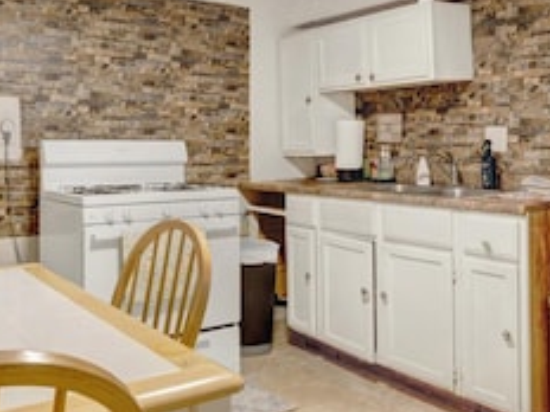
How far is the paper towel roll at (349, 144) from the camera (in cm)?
430.1
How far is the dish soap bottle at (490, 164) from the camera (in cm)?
360.7
